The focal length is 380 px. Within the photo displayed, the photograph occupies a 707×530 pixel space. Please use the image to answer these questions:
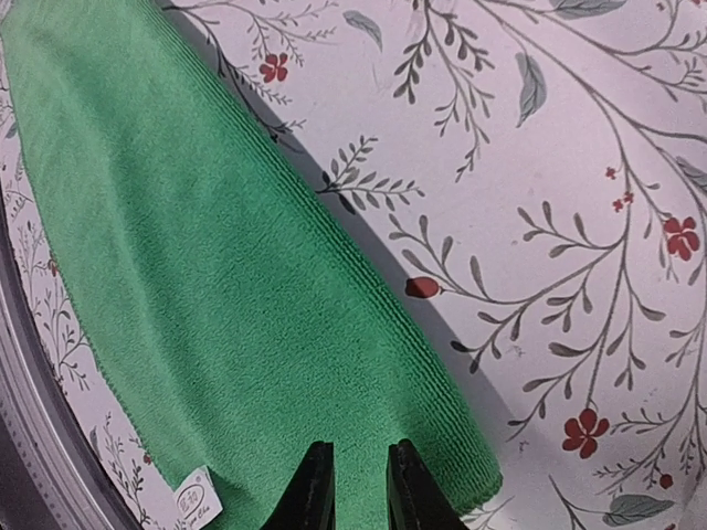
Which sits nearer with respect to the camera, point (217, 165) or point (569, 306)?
point (569, 306)

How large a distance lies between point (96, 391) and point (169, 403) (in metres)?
0.077

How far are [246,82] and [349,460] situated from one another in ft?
0.500

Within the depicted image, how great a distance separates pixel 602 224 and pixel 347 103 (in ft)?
0.316

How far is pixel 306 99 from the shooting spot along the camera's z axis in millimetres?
131

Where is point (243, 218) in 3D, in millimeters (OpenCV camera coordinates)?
(-40, -16, 132)

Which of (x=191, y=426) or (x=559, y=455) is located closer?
(x=559, y=455)

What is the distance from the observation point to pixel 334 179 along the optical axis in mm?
129

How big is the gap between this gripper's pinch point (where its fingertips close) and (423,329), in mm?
46

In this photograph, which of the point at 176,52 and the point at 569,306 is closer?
the point at 569,306

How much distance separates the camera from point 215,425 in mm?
139

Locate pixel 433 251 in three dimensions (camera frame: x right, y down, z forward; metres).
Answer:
(0.025, -0.004, 0.120)

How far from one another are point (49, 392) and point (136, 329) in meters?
0.162

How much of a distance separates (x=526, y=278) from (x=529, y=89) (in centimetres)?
6.3

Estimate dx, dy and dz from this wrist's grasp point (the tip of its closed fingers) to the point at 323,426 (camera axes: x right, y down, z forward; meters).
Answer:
(-0.013, 0.007, 0.033)

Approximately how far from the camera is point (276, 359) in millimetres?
130

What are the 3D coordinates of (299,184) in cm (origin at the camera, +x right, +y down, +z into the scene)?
(-1.8, -2.6, 12.3)

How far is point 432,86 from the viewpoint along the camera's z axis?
117 mm

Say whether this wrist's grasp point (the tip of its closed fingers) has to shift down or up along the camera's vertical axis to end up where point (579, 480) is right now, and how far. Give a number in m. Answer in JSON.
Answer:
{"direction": "down", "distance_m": 0.028}

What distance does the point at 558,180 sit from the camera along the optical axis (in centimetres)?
10.7

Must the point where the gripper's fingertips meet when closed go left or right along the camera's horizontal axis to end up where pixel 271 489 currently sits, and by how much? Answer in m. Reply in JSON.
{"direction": "left", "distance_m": 0.036}

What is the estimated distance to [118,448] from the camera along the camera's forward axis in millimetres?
176

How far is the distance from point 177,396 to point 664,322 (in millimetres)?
192

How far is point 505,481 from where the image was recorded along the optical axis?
0.375 ft

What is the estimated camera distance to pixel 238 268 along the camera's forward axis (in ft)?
0.438
